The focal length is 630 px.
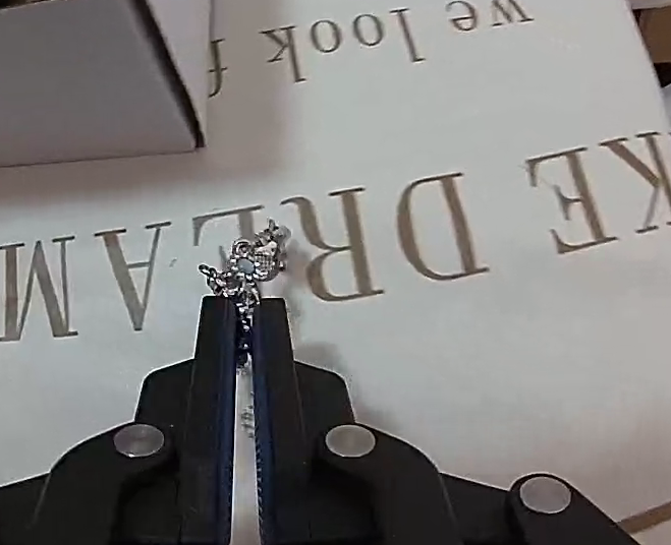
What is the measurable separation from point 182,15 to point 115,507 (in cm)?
11.0

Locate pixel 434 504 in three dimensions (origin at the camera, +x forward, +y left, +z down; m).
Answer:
(0.070, -0.012, 0.028)

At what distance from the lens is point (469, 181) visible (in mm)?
163

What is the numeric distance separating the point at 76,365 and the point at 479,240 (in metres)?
0.108

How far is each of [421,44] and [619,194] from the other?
7.2 centimetres

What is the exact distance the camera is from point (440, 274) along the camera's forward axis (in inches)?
6.18

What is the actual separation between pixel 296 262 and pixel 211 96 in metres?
0.055

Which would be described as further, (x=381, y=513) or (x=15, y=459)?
(x=15, y=459)

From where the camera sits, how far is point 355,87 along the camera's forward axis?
0.170 metres

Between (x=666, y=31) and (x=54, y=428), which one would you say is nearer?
(x=54, y=428)

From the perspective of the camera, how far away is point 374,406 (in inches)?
5.88

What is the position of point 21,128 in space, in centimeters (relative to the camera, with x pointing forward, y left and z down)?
(14.3, 8.0, -3.5)

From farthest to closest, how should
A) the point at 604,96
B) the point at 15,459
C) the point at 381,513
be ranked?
the point at 604,96 → the point at 15,459 → the point at 381,513

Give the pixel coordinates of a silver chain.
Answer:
(252, 263)

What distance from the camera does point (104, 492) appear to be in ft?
0.220

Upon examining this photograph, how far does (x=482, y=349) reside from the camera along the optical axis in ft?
0.499

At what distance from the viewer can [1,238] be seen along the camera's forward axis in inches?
6.29

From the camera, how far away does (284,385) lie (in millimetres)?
95
